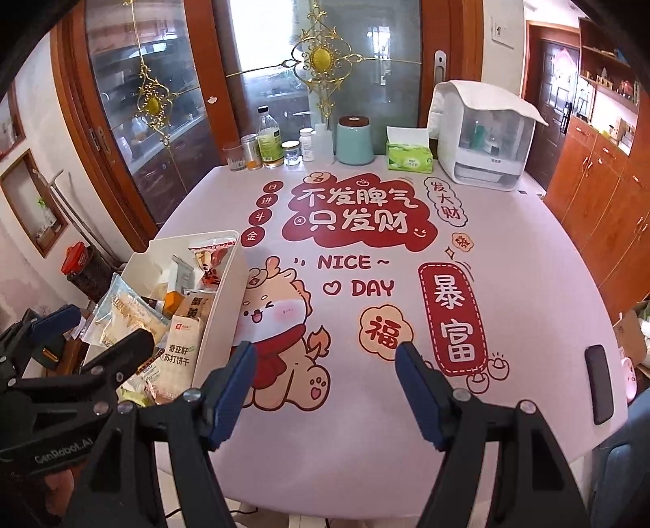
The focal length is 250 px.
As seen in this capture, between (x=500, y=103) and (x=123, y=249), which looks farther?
(x=123, y=249)

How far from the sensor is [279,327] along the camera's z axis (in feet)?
1.19

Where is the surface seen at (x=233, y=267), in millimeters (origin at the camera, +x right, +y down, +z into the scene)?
(-136, -19, 349)

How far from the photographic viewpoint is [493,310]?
0.34m

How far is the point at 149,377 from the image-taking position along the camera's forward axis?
0.26 metres

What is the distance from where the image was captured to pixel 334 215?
0.52 metres

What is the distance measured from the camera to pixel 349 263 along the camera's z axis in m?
0.43

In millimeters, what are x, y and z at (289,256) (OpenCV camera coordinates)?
(-67, -43, 453)

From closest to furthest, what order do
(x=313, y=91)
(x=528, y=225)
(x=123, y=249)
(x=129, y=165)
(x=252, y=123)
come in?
1. (x=528, y=225)
2. (x=313, y=91)
3. (x=252, y=123)
4. (x=129, y=165)
5. (x=123, y=249)

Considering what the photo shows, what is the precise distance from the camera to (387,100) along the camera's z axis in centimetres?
59.6

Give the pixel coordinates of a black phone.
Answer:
(599, 384)

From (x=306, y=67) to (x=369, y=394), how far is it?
2.644ft

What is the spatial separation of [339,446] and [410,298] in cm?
24.3

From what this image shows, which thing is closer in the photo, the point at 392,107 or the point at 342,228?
the point at 342,228

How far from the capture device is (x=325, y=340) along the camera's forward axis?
34.5 cm

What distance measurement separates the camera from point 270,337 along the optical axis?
353 mm

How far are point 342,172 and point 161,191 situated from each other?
0.86 metres

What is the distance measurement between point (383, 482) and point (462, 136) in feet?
2.31
